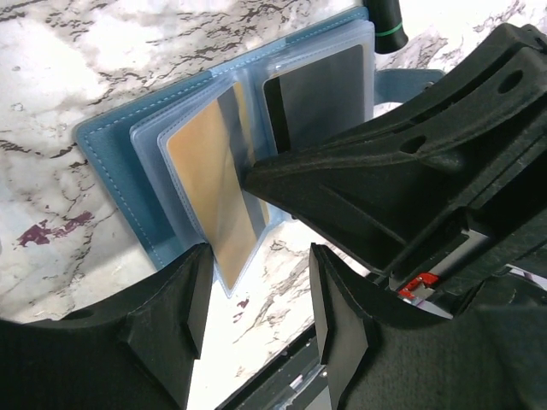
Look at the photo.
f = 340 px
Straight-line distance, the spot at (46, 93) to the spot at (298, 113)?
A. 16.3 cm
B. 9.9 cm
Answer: B
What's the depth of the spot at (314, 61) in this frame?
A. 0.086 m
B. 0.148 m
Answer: B
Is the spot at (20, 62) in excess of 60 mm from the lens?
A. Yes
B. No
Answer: A
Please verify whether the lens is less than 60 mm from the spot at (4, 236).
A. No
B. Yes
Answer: A
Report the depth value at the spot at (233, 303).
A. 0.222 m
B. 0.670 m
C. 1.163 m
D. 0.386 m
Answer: A
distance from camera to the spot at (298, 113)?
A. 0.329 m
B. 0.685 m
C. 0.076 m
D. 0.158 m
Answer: D
